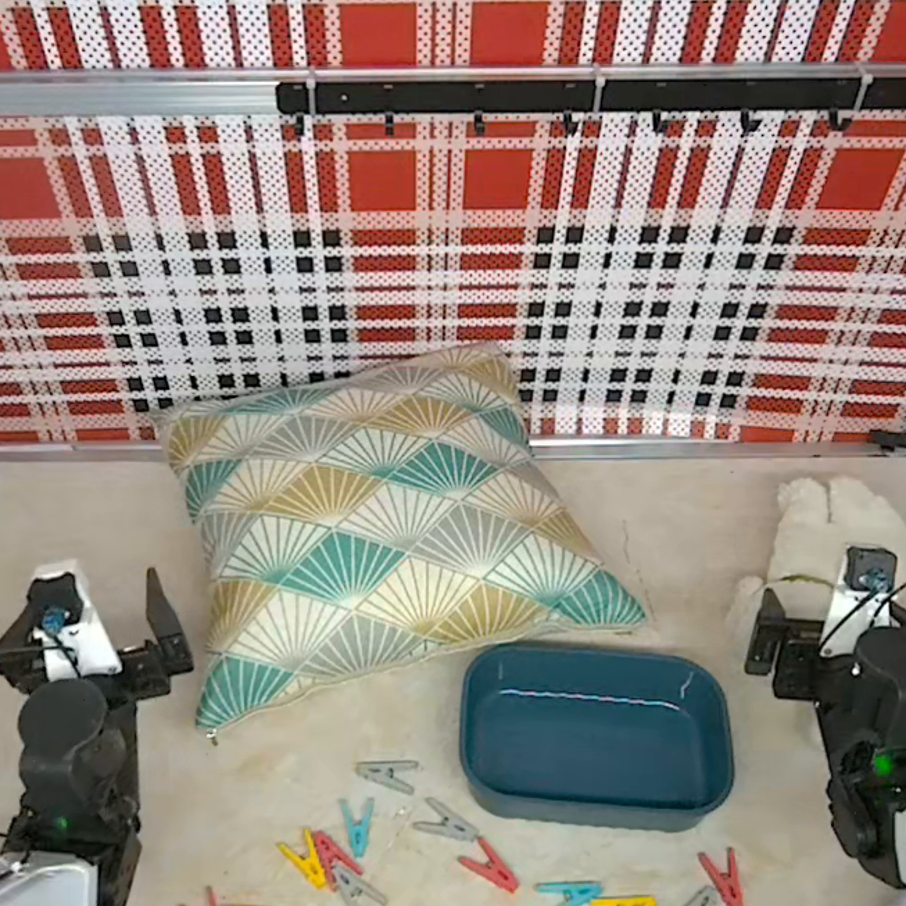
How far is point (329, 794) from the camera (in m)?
0.95
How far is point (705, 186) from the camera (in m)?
1.03
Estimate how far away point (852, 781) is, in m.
0.71
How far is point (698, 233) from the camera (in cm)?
107.4
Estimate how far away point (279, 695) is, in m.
0.92
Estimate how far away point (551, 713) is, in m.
1.01
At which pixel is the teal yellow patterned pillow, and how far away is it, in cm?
(368, 520), 95.9 cm
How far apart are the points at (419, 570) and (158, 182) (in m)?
0.47
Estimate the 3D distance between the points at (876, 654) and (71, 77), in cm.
83.0
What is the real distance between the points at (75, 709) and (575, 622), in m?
0.49
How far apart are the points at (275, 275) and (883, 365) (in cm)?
71.7
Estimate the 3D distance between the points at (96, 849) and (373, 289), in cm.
68.6
